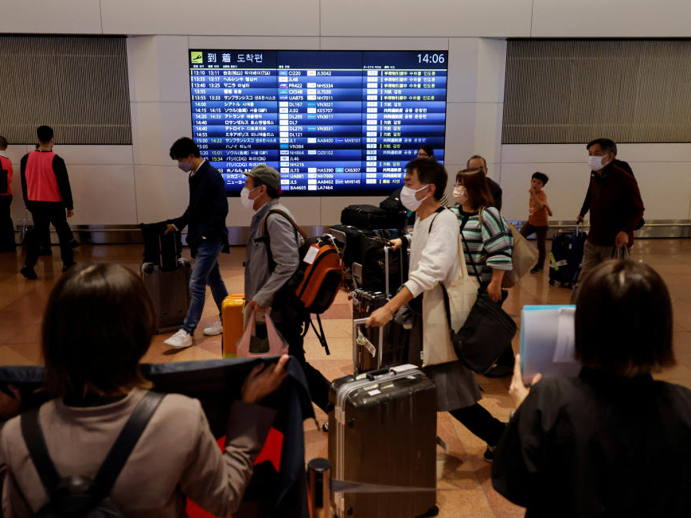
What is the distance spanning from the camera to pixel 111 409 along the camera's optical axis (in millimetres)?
1369

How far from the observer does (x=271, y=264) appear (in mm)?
3964

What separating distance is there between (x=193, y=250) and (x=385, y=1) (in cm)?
616

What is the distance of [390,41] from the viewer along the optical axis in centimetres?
994

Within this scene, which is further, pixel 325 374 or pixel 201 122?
pixel 201 122

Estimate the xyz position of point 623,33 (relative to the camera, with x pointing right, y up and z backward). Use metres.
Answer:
(4.69, 3.81, -10.39)

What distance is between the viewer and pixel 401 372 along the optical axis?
3152 mm

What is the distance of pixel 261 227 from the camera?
3965mm

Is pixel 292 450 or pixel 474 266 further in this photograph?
pixel 474 266

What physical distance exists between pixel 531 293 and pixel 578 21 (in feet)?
17.3

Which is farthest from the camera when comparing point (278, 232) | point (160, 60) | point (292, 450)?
point (160, 60)

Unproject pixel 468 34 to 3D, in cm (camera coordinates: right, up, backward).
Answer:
(201, 368, -1006)

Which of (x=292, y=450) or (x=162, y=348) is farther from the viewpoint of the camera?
(x=162, y=348)

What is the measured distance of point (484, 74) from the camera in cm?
1029

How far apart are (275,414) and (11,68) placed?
1054 centimetres

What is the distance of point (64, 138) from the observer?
10.3 metres

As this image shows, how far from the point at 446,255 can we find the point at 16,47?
9588 millimetres

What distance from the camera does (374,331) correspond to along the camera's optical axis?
4.54 meters

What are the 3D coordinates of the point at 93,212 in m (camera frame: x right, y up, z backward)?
(-4.36, 0.80, -10.50)

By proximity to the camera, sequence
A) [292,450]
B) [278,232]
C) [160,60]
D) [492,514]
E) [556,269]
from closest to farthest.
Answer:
[292,450]
[492,514]
[278,232]
[556,269]
[160,60]

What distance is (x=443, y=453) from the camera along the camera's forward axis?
388 centimetres

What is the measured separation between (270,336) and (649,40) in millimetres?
9843

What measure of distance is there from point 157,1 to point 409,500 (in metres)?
8.90
